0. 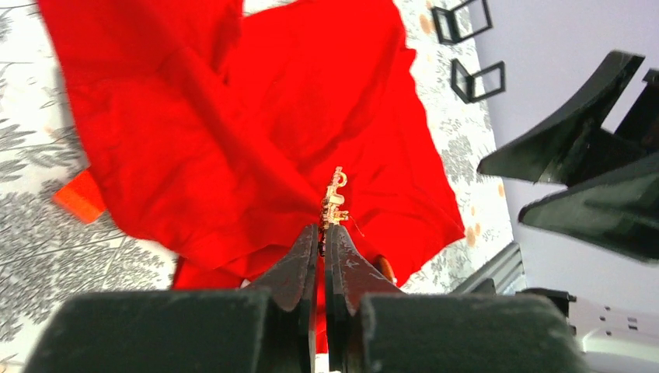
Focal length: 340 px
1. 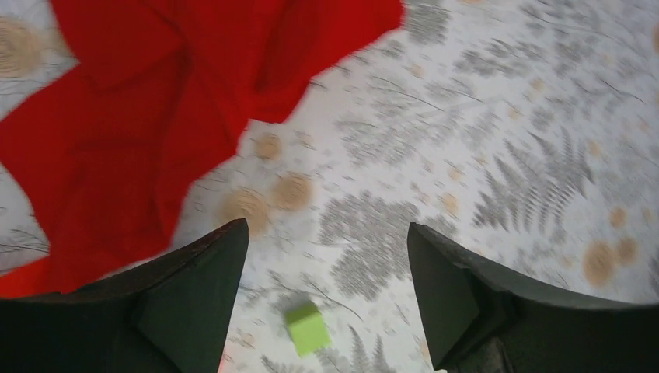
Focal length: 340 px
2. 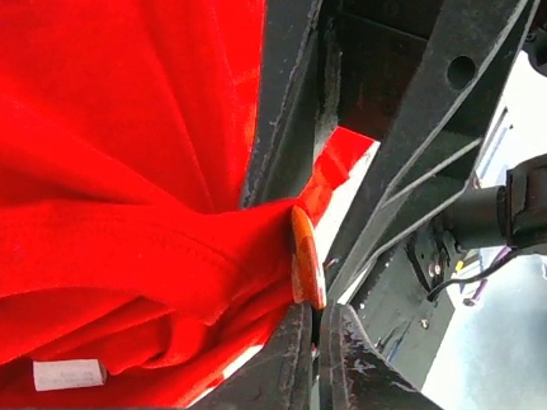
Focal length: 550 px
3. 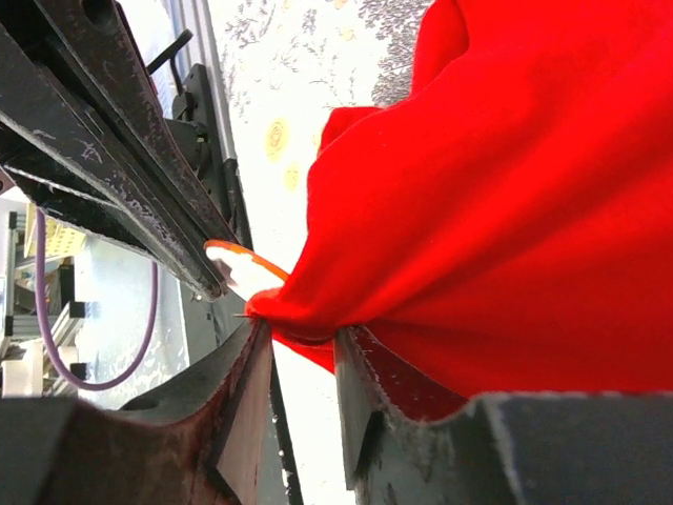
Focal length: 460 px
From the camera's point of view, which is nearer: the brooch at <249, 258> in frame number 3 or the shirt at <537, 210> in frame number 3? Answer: The brooch
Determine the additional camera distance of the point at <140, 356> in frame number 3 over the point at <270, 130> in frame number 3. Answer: 8.3 cm
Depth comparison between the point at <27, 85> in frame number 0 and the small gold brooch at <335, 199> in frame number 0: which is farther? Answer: The point at <27, 85> in frame number 0
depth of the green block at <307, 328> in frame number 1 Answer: 23.8 cm
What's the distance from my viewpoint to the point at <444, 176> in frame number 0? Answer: 57.4 cm
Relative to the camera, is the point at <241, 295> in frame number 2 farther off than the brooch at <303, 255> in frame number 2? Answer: Yes
